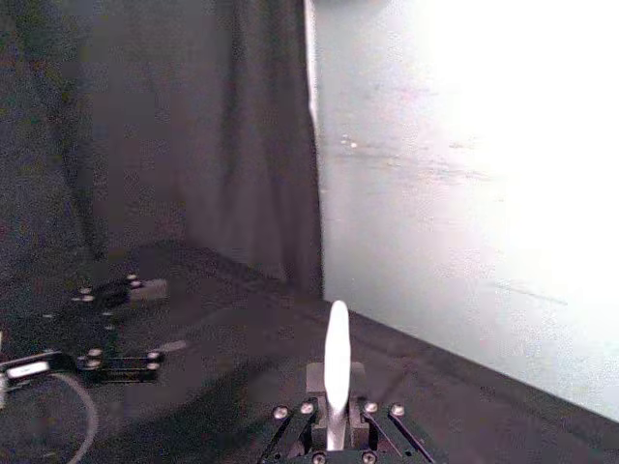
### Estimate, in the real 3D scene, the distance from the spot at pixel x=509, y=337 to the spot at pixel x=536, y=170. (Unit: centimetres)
31.1 cm

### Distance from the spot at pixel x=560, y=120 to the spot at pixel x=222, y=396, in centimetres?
59.1 cm

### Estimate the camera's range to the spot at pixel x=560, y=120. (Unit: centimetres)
55.4 cm

